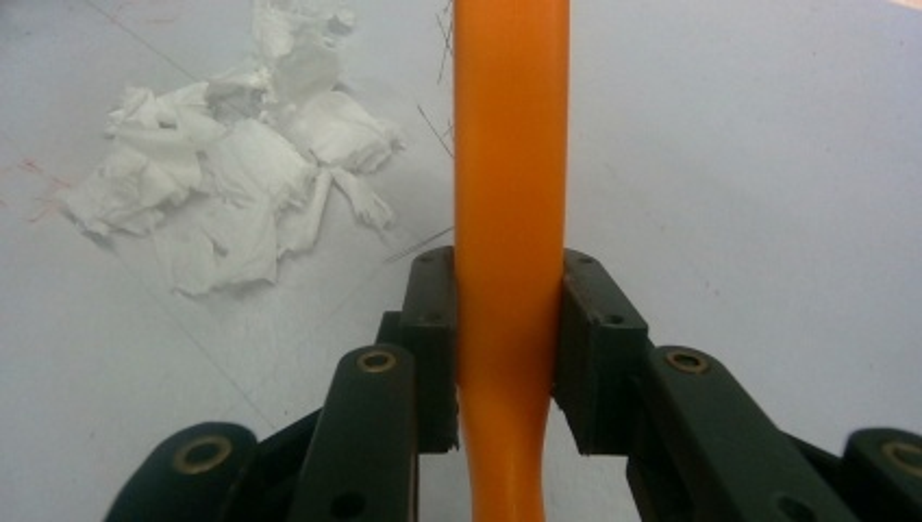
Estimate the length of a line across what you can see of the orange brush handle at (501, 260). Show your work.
Actual size ≈ 2.0 cm
Edges: (455, 260), (562, 260)
Apparent size = 562 - 455 = 107 px
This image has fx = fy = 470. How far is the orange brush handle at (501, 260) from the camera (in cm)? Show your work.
Distance from the camera = focal length × actual size / apparent size = 470 × 2.0 / 107 = 8.8 cm
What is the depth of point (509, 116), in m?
0.08
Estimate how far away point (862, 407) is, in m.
0.16
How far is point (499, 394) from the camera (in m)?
0.09
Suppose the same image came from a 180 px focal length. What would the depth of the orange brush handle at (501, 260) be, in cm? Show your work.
Distance from the camera = focal length × actual size / apparent size = 180 × 2.0 / 107 = 3.4 cm
